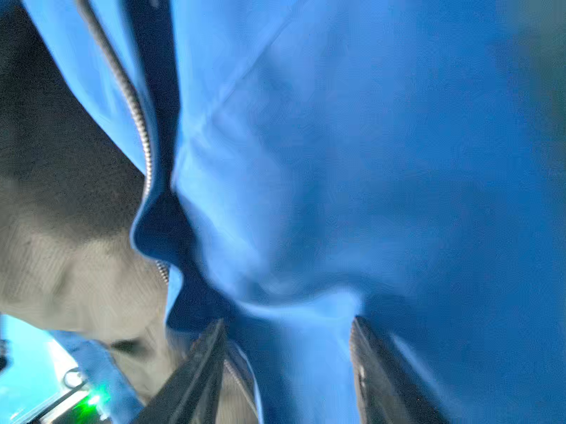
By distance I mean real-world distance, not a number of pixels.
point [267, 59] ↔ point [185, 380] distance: 9 cm
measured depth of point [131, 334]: 18 cm
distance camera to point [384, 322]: 10 cm
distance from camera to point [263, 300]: 12 cm
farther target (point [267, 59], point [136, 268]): point [136, 268]
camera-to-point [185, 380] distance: 7 cm
